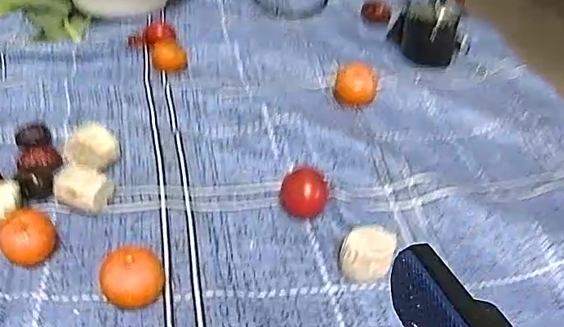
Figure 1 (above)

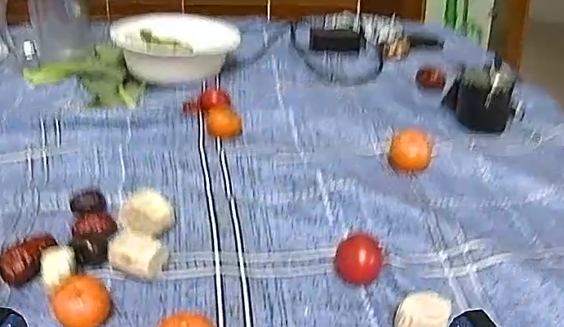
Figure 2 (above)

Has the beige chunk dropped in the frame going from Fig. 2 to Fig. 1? No.
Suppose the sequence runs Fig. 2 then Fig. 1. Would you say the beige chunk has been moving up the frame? Yes.
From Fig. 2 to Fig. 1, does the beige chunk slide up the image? Yes.
